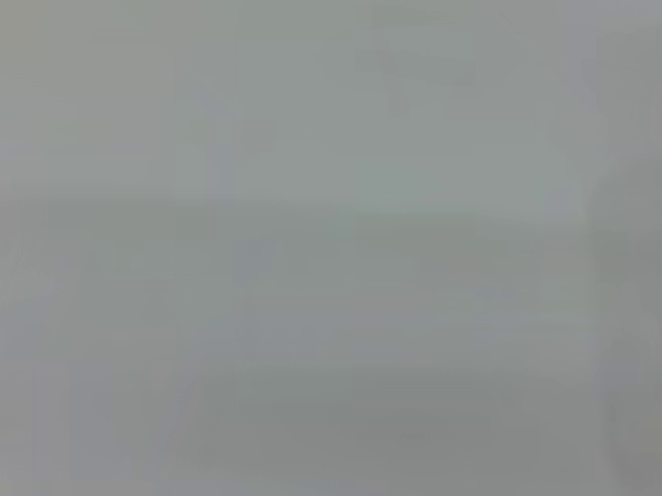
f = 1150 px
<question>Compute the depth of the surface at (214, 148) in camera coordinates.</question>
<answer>20 inches</answer>
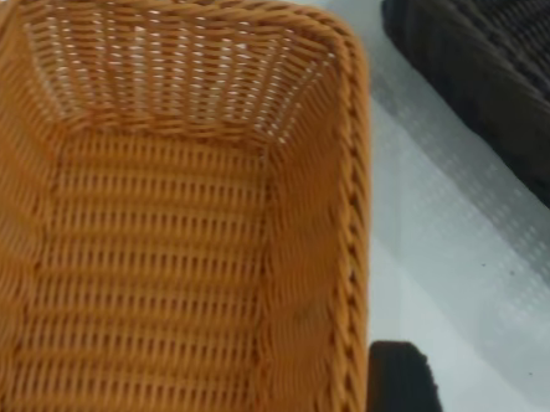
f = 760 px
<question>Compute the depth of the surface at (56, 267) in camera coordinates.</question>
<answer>16 inches</answer>
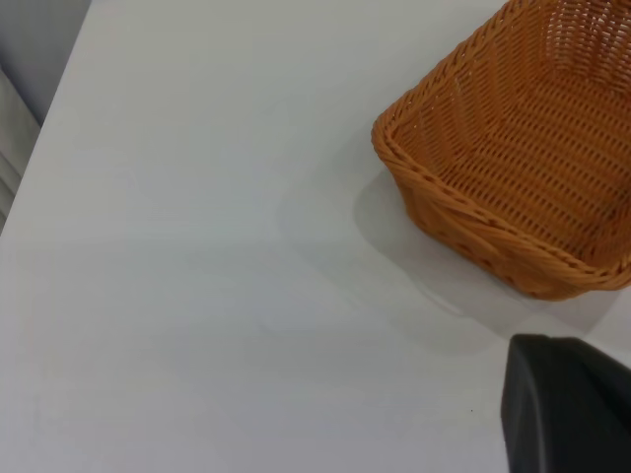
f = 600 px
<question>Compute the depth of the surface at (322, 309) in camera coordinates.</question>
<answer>18 inches</answer>
